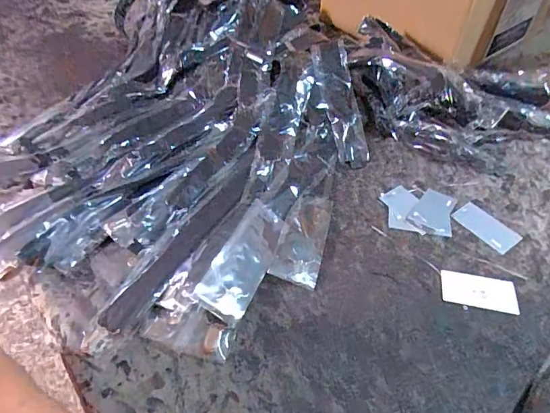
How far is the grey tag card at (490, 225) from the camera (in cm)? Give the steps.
Opposite edges: (460, 207), (513, 246)
True span ≈ 7.7 cm
Span in the image = √((513 - 460)² + (246 - 207)²) = 66 px
Focal length ≈ 410 px
Depth = focal length × true span / span in the image = 410 × 7.7 / 66 = 47.8 cm
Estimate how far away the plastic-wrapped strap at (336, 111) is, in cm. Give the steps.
Opposite edges: (324, 42), (355, 168)
True span ≈ 18.4 cm
Span in the image = √((355 - 324)² + (168 - 42)²) = 130 px
Depth = focal length × true span / span in the image = 410 × 18.4 / 130 = 58.0 cm
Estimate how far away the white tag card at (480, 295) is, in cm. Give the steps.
Opposite edges: (441, 285), (517, 299)
True span ≈ 7.9 cm
Span in the image = √((517 - 441)² + (299 - 285)²) = 77 px
Depth = focal length × true span / span in the image = 410 × 7.9 / 77 = 42.1 cm
